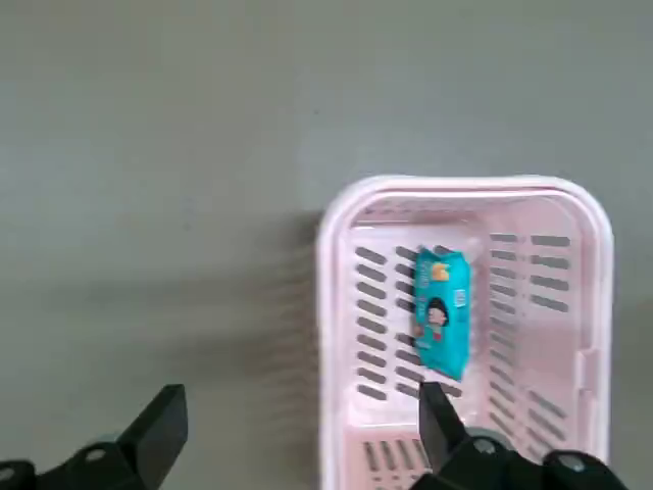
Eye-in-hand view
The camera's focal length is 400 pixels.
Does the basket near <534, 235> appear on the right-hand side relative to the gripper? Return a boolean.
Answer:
true
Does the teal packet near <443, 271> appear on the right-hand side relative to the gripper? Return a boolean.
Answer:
true
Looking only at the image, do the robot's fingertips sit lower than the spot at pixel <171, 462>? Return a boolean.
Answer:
False.
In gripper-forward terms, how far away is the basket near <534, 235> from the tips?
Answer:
180 millimeters ahead.
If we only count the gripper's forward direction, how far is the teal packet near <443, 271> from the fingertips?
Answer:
215 millimeters more.
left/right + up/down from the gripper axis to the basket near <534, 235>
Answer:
You'd move 180 millimeters to the right and 44 millimeters up.
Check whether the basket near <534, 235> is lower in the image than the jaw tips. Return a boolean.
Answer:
False.
